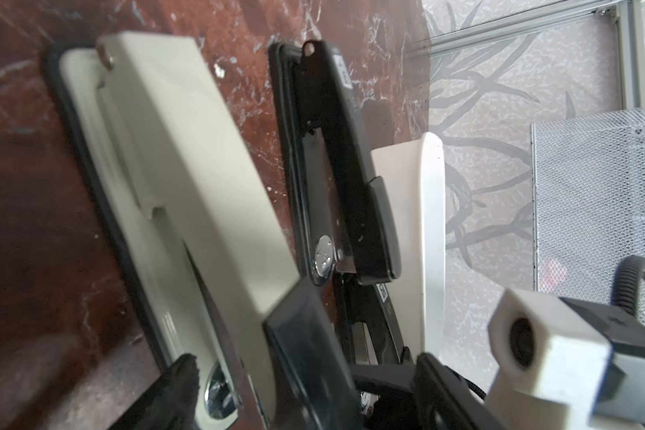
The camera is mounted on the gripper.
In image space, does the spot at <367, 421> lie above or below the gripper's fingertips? The spot at <367, 421> appears below the gripper's fingertips in the image.
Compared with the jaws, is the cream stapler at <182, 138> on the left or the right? It's left for the cream stapler at <182, 138>.
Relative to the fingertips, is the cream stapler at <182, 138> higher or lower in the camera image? In the camera image, the cream stapler at <182, 138> appears higher than the fingertips.
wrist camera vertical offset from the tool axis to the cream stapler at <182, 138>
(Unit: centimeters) You need 6.8 centimetres up.
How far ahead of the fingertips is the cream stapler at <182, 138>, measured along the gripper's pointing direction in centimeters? 1.6 centimetres in the pointing direction.
